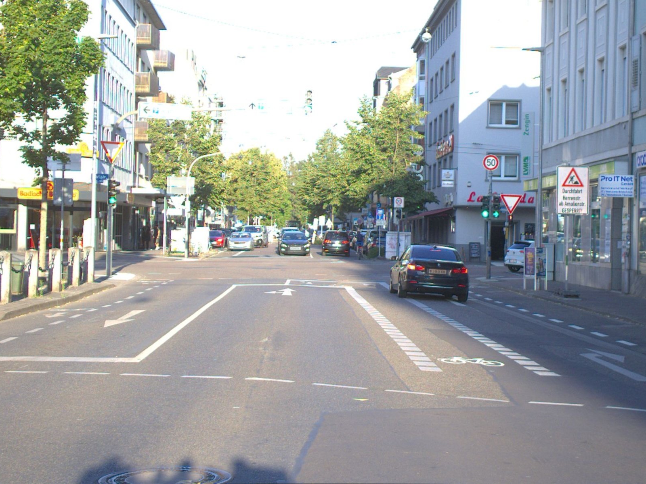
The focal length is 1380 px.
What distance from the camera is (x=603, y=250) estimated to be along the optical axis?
43.1 m

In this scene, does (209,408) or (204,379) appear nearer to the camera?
(209,408)

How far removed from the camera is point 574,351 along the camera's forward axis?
65.0ft

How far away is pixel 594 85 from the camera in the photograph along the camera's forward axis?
45.8m

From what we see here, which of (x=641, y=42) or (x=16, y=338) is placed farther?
(x=641, y=42)

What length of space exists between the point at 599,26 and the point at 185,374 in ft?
109

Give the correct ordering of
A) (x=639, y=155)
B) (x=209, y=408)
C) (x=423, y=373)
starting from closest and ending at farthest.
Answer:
(x=209, y=408)
(x=423, y=373)
(x=639, y=155)

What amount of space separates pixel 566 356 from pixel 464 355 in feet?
5.37

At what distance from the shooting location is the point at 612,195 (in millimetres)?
37444

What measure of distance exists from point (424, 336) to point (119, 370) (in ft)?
24.0

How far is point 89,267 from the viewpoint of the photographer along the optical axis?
119 ft

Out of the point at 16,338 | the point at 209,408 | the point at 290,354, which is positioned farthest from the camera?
the point at 16,338

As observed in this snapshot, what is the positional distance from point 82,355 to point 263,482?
8753mm

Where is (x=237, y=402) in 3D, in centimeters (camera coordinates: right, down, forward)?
(-74, 138, 1192)

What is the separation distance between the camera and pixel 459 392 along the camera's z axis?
44.5 feet

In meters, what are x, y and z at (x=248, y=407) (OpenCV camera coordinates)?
(-0.63, 1.38, 11.58)

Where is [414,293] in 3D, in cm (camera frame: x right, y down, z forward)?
(235, 131, 3534)

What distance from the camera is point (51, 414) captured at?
11.3m

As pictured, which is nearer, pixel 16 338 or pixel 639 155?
pixel 16 338

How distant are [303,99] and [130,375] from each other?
3409 cm

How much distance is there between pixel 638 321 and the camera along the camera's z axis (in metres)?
27.3

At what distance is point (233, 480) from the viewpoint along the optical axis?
821 cm

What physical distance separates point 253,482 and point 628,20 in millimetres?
34554
